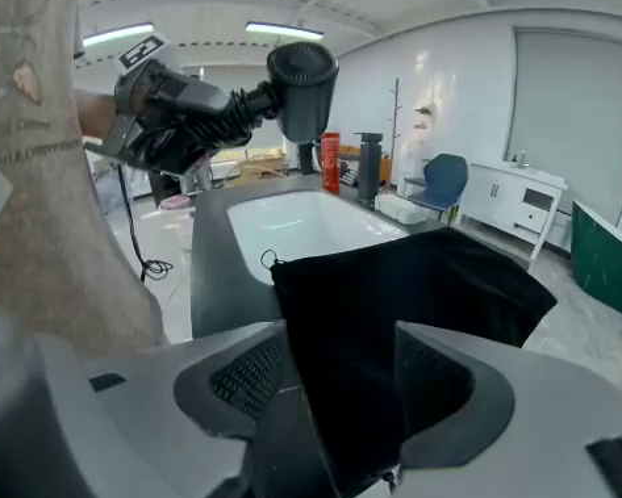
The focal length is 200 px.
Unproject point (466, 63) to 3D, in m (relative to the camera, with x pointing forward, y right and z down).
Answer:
(1.430, 1.935, -2.376)

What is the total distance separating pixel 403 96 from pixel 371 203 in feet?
10.748

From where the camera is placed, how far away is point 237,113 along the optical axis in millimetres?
168

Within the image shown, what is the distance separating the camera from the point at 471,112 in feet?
5.542

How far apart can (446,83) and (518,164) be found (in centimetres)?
150.3

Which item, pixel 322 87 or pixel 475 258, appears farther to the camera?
pixel 475 258

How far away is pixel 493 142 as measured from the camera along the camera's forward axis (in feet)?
5.298

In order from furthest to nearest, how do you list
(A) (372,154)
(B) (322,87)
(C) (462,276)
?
(A) (372,154)
(C) (462,276)
(B) (322,87)

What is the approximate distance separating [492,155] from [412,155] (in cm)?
109.1

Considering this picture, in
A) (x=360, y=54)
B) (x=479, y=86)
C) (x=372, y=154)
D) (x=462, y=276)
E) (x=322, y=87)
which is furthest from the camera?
(x=360, y=54)

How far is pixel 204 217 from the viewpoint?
46.2cm

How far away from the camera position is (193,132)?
0.546ft

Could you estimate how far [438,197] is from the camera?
153.4 cm

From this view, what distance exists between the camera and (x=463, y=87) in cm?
162.2

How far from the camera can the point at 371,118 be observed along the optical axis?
314.7 cm

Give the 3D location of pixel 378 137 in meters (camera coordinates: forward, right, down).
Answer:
(0.416, 0.158, -0.270)

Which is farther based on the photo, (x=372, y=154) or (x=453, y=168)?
(x=453, y=168)

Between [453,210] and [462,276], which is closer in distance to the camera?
[462,276]

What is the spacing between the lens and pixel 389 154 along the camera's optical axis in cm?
307.7

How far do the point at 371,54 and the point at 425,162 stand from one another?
249.4 cm

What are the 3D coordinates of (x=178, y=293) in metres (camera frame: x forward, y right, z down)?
(1.611, -1.166, 0.405)

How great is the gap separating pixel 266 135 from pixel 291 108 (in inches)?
196.28

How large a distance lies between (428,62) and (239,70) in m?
3.792
